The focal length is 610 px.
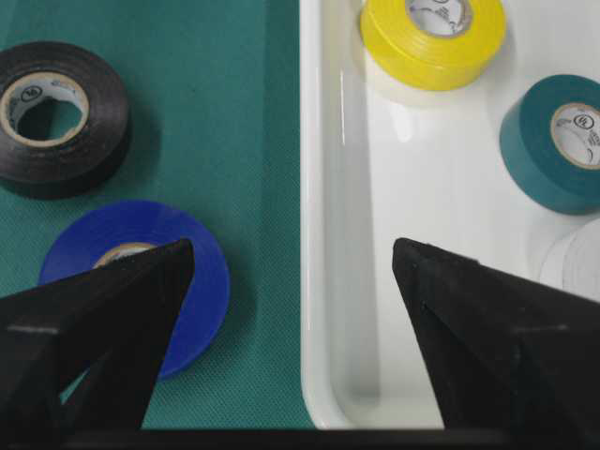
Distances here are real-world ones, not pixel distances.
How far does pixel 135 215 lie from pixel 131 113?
62 millimetres

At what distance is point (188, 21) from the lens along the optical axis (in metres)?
0.31

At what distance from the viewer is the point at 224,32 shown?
31.2 centimetres

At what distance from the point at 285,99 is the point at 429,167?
0.261ft

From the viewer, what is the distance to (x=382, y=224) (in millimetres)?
290

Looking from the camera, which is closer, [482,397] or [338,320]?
[482,397]

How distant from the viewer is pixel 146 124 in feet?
0.95

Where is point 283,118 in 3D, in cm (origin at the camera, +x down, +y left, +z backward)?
(-5.7, 0.6, -30.1)

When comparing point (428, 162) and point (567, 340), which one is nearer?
point (567, 340)

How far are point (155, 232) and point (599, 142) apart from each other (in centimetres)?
23.1

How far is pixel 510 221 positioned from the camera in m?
0.30

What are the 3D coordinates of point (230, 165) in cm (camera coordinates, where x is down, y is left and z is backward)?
(-3.2, 3.2, -28.9)

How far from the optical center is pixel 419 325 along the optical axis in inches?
5.35

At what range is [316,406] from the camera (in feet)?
0.71

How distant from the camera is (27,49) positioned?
0.878 feet

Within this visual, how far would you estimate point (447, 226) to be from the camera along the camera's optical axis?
0.967ft

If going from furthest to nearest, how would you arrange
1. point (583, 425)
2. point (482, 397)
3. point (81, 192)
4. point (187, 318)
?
point (81, 192), point (187, 318), point (482, 397), point (583, 425)

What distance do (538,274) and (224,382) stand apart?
15.8cm

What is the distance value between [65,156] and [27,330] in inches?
7.16

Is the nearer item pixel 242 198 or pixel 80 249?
pixel 80 249

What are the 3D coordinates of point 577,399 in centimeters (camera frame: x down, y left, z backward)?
(2.1, -3.6, -7.7)

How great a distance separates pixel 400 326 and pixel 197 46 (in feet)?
0.56

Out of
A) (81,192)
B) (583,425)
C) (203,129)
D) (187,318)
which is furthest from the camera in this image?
(203,129)
